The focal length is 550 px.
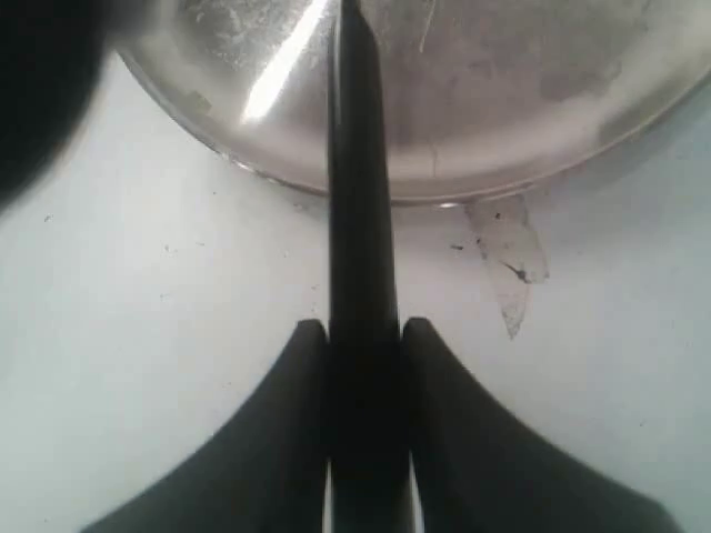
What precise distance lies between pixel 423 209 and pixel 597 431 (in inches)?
4.11

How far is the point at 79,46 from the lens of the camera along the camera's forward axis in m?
0.25

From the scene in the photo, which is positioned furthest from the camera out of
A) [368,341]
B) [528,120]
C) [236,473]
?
[528,120]

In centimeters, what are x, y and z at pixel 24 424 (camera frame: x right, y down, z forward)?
(-13.7, 7.7, 23.1)

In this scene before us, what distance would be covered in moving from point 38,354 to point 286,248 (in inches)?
4.52

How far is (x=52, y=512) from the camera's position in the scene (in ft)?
0.74

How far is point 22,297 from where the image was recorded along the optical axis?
0.24m

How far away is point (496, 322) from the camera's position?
8.35 inches

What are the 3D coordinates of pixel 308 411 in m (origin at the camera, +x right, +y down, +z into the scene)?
(-0.007, 0.026, 0.084)

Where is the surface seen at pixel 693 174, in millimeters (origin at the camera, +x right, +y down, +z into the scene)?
(129, -25, 210)

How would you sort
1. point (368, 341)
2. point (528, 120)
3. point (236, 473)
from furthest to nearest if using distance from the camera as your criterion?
point (528, 120)
point (368, 341)
point (236, 473)

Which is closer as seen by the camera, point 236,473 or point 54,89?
point 236,473

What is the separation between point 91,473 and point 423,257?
16.1 cm

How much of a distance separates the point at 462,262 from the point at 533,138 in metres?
0.05

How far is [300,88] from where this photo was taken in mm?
214

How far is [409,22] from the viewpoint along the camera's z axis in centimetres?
20.3

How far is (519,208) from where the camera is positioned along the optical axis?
21.7 cm

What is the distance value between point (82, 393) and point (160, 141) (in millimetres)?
111

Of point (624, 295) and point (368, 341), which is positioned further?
point (624, 295)

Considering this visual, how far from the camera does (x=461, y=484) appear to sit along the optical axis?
6.3cm

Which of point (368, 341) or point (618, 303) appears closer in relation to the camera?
point (368, 341)

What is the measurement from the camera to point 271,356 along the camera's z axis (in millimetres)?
221

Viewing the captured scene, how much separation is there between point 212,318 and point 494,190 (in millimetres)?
123
